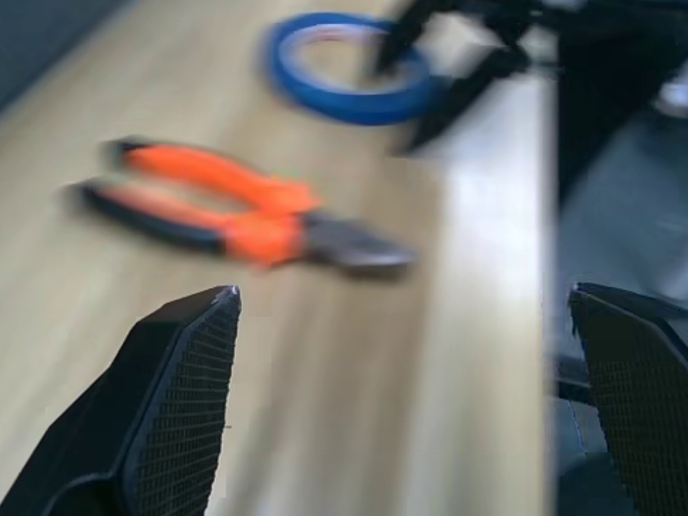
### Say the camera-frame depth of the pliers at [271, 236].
Roughly 25.3 centimetres from the viewpoint.

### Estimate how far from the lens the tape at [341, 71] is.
Somewhere near 36.0 centimetres.

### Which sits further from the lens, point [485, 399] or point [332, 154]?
Point [332, 154], I'd say.

